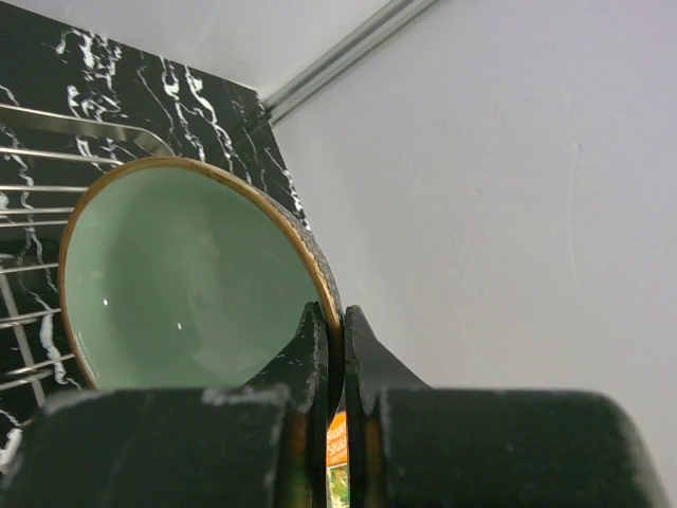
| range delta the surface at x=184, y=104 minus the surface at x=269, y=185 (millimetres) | -71 |
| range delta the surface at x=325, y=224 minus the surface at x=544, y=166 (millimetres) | 151 |
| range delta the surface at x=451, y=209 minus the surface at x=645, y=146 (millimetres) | 108 |
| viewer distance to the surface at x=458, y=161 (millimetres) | 532 |
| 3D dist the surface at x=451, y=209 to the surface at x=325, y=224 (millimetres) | 193 |
